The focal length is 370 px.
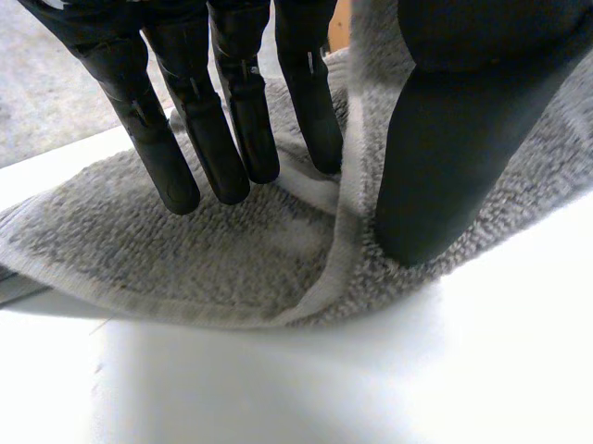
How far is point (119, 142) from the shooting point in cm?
54.7

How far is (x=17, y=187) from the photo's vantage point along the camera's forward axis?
0.416 metres

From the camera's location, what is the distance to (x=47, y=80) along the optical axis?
571 mm

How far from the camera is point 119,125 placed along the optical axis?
0.672 meters

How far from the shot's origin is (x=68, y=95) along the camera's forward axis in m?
0.597

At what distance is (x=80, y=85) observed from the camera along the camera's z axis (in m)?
0.612

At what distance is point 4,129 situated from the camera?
0.532 meters
